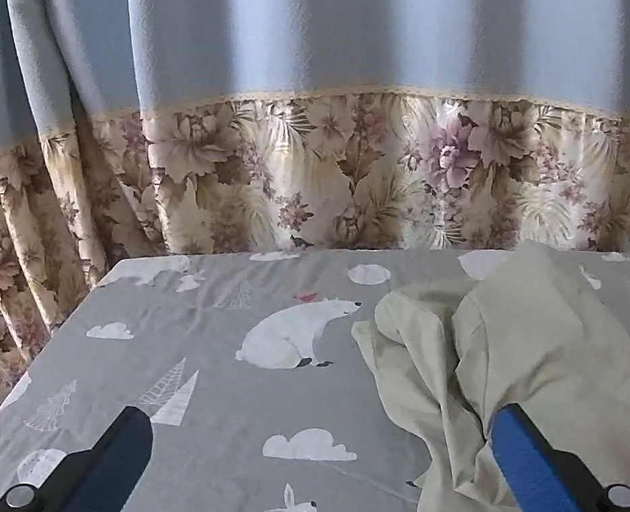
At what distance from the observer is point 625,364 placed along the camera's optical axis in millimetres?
279

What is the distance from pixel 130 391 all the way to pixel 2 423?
16.9 centimetres

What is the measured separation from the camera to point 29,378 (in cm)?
41.2

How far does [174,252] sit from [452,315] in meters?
0.502

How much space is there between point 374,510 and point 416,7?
0.639 metres

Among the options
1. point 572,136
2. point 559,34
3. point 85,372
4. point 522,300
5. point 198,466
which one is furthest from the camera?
point 572,136

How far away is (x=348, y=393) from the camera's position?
1.253 ft

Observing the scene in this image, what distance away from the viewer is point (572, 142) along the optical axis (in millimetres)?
582

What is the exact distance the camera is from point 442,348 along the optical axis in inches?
12.29

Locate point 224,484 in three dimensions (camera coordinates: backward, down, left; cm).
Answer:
(-29.5, 18.3, 7.5)

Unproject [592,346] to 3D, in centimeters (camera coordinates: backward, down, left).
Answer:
(-28.9, 7.1, -23.5)

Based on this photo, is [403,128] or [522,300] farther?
[403,128]

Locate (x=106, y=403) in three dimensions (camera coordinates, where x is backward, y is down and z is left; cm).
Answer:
(-37.8, 15.0, 22.1)

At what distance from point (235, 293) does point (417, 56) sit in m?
0.448

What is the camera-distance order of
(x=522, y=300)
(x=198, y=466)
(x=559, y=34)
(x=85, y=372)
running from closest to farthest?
(x=198, y=466)
(x=522, y=300)
(x=85, y=372)
(x=559, y=34)

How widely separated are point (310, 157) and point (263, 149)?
85 millimetres

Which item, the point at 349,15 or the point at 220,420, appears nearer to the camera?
the point at 220,420

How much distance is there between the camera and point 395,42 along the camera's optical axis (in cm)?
57.8

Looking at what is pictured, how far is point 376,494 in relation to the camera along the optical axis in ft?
0.916

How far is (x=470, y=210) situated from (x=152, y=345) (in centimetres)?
52.7

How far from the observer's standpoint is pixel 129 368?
42.8cm

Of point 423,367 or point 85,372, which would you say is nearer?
point 423,367

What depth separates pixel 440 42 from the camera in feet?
1.794
